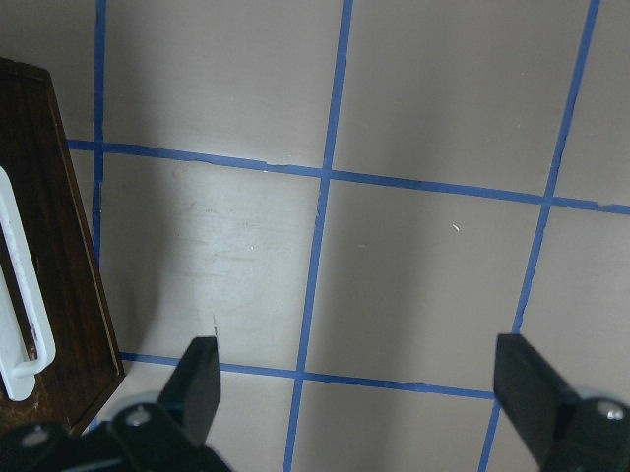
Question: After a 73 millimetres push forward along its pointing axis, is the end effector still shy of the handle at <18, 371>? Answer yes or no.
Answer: yes

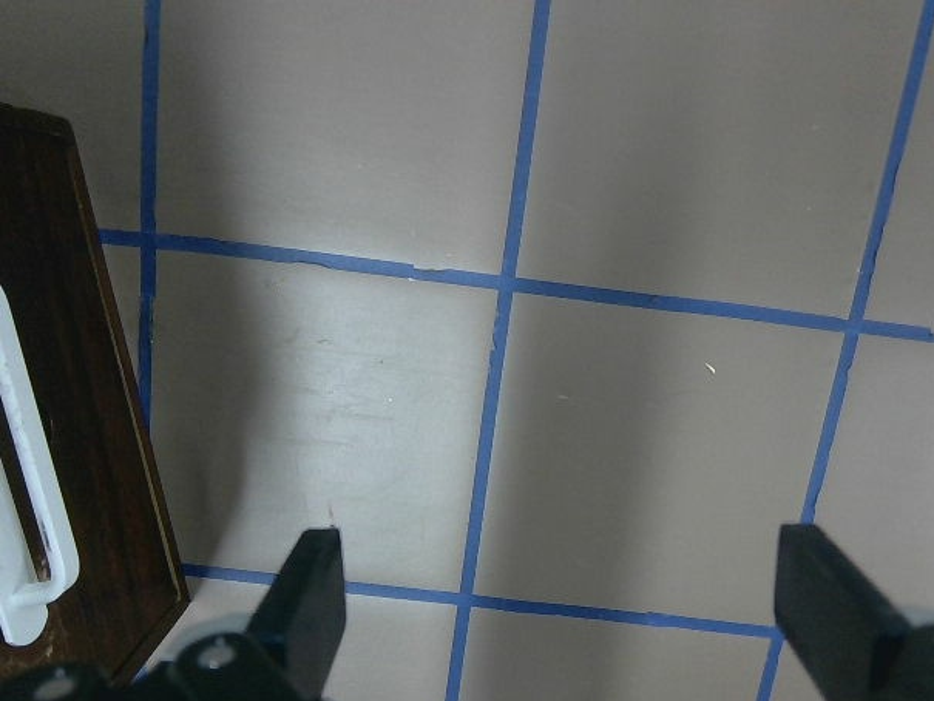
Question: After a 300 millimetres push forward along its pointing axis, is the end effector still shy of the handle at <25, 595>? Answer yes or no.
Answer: no

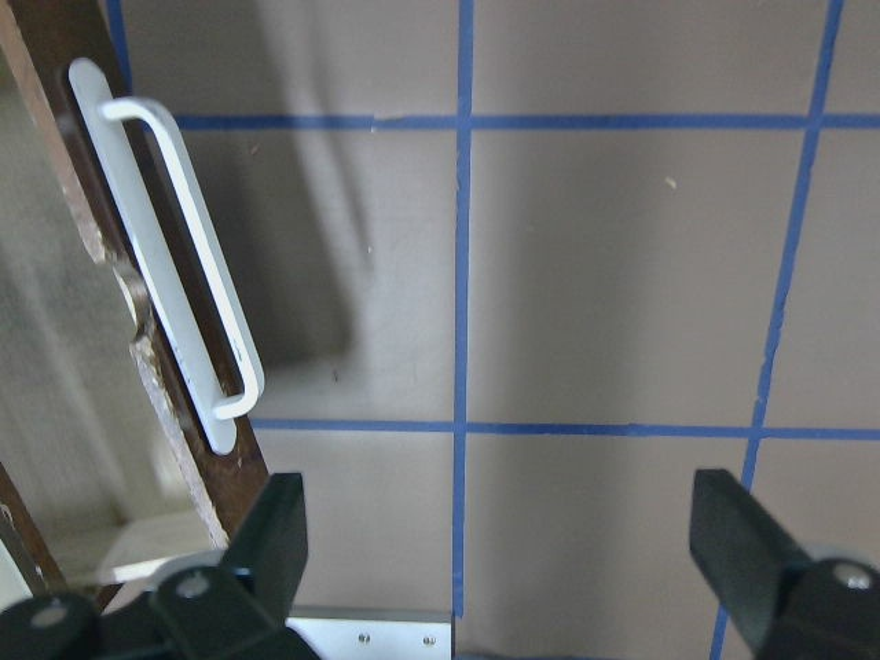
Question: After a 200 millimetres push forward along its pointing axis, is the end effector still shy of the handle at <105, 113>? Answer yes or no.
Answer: no

